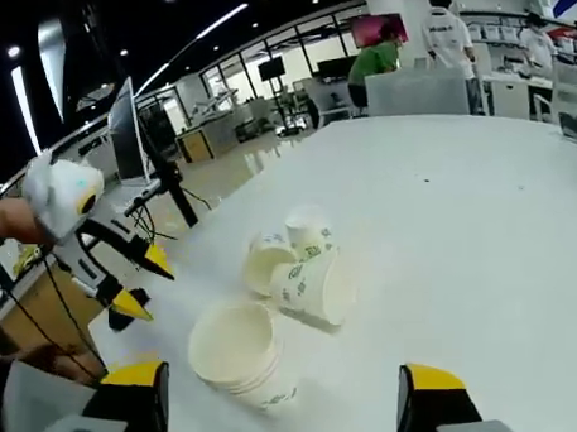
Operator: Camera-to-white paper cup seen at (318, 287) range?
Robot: 263 mm.
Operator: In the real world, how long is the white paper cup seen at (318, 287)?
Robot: 94 mm.
